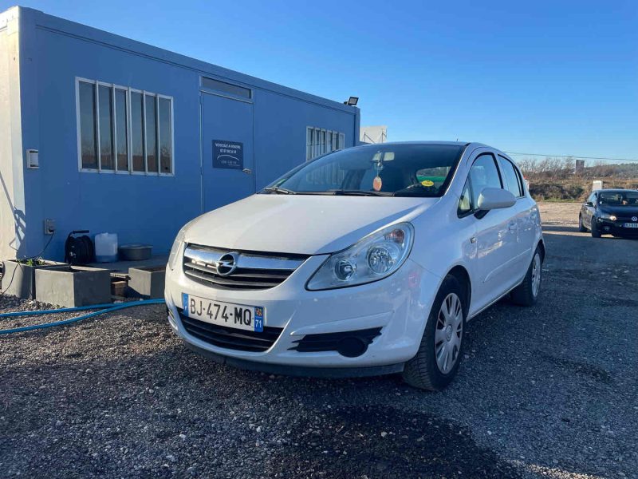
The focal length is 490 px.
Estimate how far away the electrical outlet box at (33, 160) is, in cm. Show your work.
Edge pixels: (31, 149), (32, 169)
Real span ≈ 24.1 cm
Apparent span = √((32 − 31)² + (169 − 149)²) = 20 px
Depth = focal length × real span ÷ apparent span = 490 × 24.1 ÷ 20 = 590.5 cm
